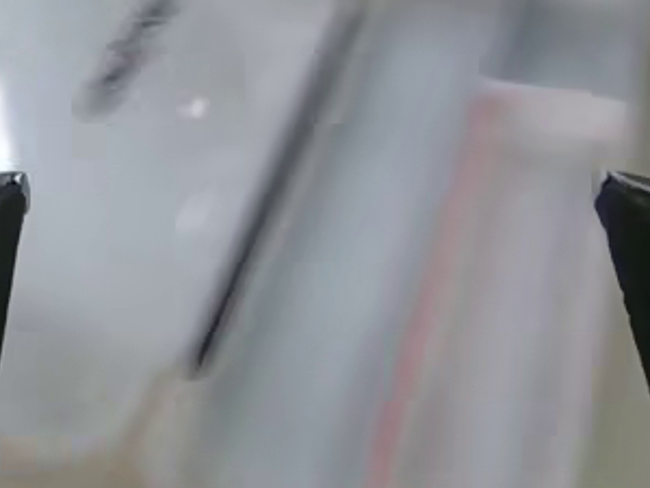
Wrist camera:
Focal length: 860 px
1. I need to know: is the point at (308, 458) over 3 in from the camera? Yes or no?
yes
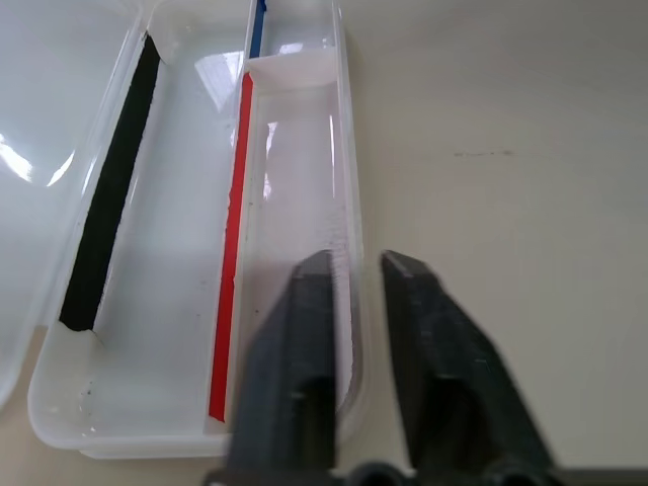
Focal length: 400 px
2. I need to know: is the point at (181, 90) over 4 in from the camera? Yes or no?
yes
